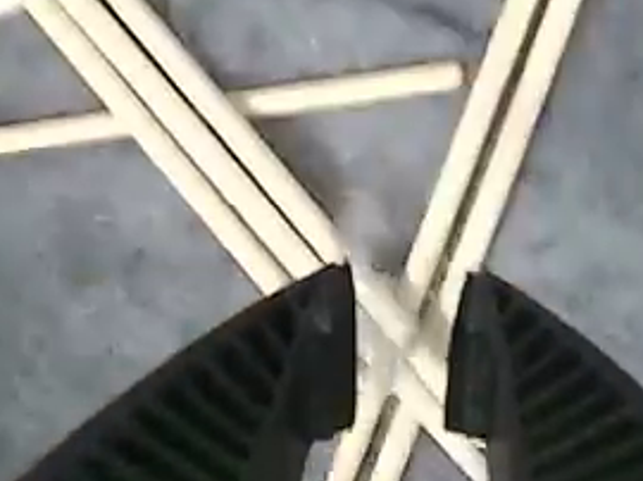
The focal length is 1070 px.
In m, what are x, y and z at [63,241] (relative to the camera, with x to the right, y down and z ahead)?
(-0.052, 0.000, 0.228)

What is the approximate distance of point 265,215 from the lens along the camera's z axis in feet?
0.683

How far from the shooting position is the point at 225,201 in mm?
213

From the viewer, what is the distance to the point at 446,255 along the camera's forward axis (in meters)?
0.208

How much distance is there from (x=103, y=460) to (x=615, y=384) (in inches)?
1.98

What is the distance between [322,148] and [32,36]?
63mm

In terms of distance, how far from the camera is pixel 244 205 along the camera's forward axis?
0.209m

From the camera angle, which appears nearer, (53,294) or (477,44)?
(477,44)

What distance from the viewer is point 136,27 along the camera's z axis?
0.209 meters

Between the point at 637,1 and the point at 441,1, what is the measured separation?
3.8 centimetres

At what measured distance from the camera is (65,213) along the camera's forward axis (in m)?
0.227

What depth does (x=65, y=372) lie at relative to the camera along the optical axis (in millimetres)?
233

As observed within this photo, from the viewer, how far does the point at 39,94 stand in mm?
224

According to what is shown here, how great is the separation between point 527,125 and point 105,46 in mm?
83

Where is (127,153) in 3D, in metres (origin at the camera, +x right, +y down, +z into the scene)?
(-0.039, -0.018, 0.222)

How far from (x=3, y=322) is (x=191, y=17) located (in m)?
0.075

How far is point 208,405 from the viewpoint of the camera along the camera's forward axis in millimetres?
108

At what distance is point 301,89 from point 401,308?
0.154 ft

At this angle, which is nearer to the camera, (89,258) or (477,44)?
(477,44)

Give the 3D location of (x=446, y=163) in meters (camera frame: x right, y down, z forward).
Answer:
(0.024, -0.015, 0.204)
